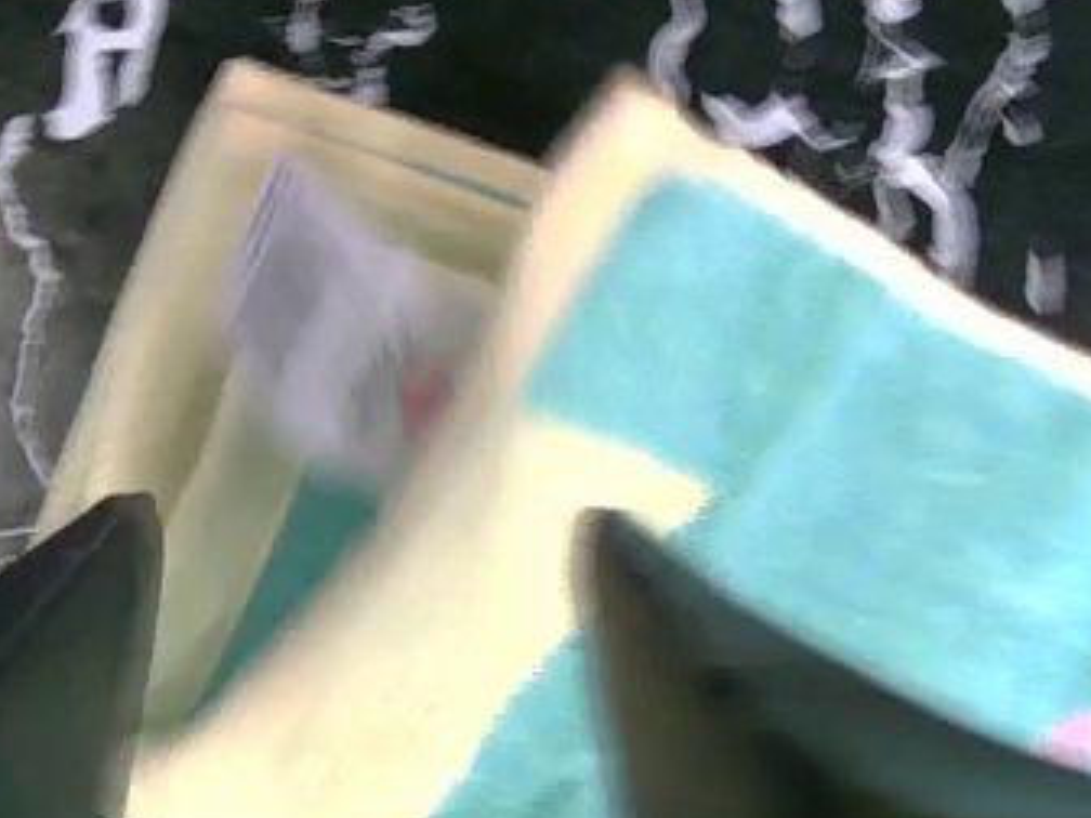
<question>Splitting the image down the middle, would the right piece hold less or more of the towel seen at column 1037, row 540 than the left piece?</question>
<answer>More</answer>
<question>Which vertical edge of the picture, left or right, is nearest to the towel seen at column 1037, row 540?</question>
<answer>Right</answer>
